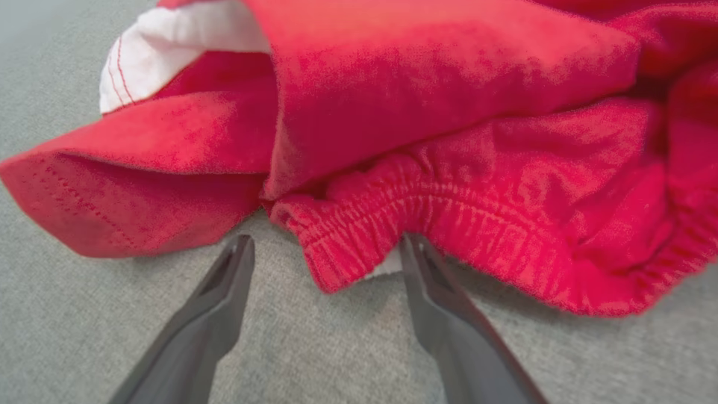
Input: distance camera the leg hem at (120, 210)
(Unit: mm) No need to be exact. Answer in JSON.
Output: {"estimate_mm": 116}
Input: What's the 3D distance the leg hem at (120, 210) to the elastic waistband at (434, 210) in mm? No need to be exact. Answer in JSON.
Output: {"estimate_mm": 103}
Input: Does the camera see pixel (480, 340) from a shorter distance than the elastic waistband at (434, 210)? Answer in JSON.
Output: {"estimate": true}
